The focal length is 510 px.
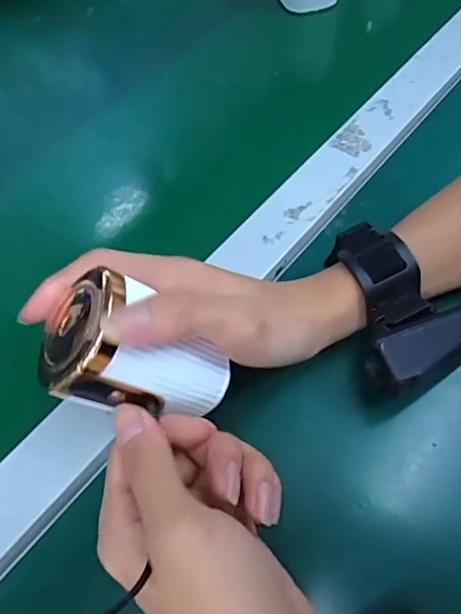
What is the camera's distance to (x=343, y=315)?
0.27 meters

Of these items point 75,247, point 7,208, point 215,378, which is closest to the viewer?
point 215,378

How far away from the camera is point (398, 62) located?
78.5 cm

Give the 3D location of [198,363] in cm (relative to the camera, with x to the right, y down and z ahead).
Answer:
(-1.4, 2.6, 23.7)

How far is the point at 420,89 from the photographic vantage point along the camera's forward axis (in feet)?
1.32

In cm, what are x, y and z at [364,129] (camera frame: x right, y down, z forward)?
(10.3, -13.5, 38.3)

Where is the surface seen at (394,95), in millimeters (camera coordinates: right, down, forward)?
(132, -169, 399)

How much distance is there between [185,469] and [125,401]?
0.04m

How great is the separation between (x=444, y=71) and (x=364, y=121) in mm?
95

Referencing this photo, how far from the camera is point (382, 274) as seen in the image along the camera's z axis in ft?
0.87

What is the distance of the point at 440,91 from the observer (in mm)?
404

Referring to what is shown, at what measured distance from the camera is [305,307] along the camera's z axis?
10.20 inches

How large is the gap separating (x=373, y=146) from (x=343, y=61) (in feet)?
1.52

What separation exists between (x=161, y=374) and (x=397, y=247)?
0.14 m

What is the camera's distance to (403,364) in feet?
0.83

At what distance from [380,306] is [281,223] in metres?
0.10

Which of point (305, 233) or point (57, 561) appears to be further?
point (305, 233)

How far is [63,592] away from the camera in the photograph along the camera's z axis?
25.9 cm

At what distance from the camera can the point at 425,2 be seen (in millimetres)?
699

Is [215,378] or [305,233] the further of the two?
[305,233]

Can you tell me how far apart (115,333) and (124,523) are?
7.6cm

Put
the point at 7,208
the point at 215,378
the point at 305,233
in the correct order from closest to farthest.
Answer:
1. the point at 215,378
2. the point at 305,233
3. the point at 7,208
